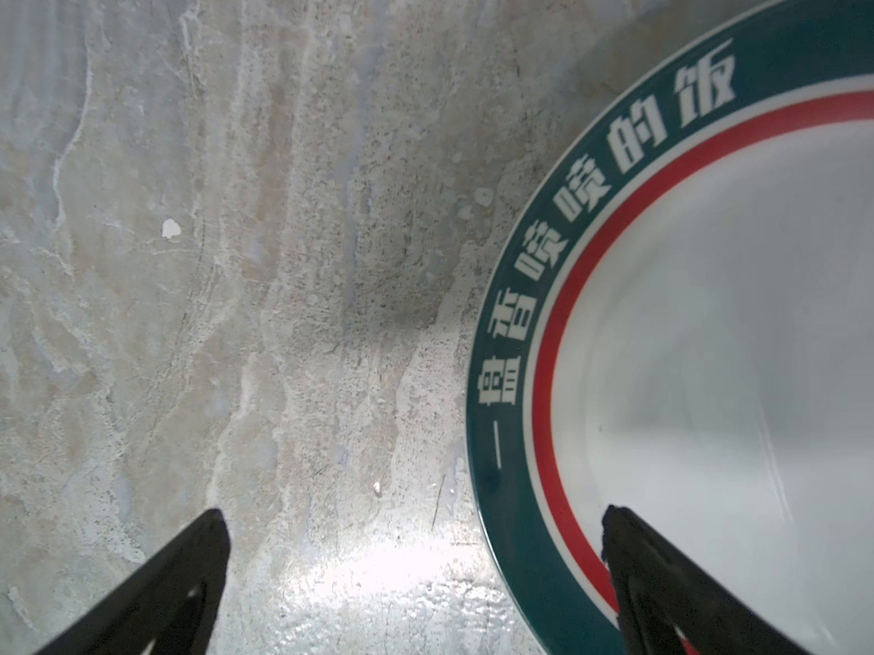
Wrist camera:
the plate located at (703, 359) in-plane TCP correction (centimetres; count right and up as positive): 9.3, 2.2
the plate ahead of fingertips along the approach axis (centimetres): 4.0
